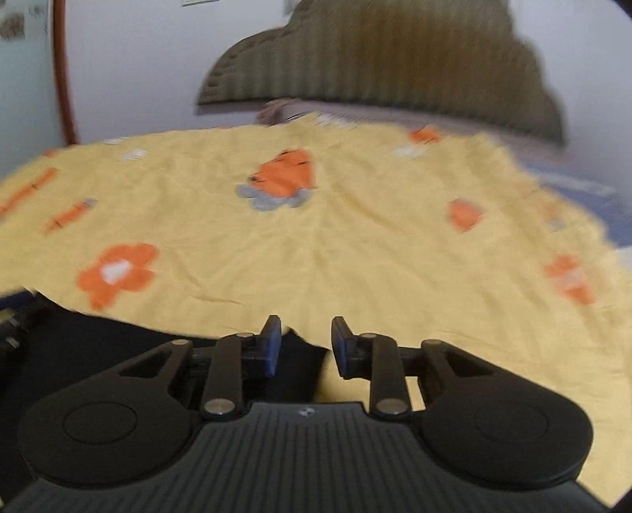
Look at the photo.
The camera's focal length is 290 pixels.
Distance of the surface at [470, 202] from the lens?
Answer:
about 39.4 cm
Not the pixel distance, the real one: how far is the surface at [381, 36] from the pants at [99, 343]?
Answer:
about 136.8 cm
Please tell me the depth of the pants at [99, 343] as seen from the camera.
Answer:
about 16.5 cm
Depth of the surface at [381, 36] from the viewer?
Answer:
about 98.1 cm
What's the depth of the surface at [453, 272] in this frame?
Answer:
about 27.4 cm
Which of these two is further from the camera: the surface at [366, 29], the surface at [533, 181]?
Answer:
the surface at [366, 29]
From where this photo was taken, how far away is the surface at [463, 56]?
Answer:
about 102.0 cm
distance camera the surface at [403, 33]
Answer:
about 96.8 cm
